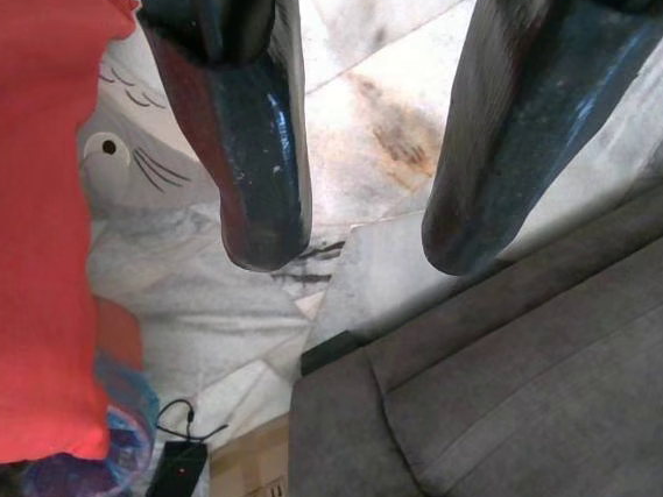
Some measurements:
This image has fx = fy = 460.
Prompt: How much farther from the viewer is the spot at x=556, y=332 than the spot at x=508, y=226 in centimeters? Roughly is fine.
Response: 65

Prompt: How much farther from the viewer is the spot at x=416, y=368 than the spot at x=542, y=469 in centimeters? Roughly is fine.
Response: 17

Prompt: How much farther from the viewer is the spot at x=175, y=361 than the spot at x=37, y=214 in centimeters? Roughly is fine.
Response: 61

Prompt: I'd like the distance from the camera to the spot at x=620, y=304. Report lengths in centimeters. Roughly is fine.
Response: 71

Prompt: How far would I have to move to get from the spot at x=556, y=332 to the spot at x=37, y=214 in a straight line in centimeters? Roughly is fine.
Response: 71

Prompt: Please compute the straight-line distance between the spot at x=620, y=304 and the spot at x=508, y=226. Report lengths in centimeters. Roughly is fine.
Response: 77

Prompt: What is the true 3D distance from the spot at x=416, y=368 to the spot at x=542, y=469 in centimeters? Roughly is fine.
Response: 25

